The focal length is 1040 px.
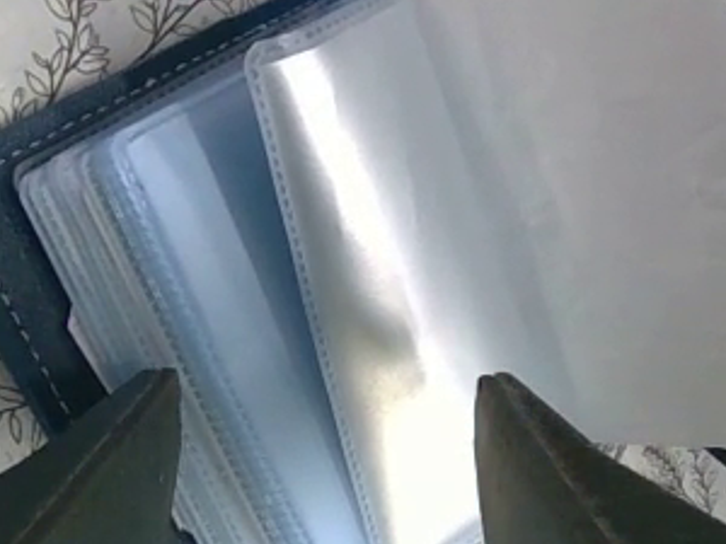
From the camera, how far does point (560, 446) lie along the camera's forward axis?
0.11m

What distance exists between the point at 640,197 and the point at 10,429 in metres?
0.10

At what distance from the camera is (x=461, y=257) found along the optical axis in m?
0.16

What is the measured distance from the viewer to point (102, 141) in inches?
5.35

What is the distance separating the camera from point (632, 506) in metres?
0.10

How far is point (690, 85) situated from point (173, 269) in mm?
78

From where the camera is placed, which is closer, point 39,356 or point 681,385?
point 39,356

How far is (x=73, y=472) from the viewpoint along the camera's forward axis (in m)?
0.10

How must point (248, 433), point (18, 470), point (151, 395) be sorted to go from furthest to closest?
point (248, 433) → point (151, 395) → point (18, 470)

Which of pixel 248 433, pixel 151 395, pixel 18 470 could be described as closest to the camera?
pixel 18 470

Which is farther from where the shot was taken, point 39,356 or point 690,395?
point 690,395

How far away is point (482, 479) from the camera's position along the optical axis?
0.458 feet

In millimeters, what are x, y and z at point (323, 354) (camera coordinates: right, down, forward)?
(-6, 12, 153)

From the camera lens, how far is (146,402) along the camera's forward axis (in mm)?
127

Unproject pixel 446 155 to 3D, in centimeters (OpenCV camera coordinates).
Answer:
(1.3, -1.8, 16.0)

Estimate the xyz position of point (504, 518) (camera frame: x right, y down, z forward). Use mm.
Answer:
(16, 29, 122)

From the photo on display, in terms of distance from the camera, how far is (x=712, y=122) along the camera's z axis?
149 mm

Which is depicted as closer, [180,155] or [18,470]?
[18,470]

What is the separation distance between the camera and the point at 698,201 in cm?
15.5

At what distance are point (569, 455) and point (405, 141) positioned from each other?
61 millimetres

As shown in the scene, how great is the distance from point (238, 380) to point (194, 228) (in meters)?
0.02

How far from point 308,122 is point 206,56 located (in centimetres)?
3.1

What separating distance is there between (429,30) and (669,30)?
0.114 feet
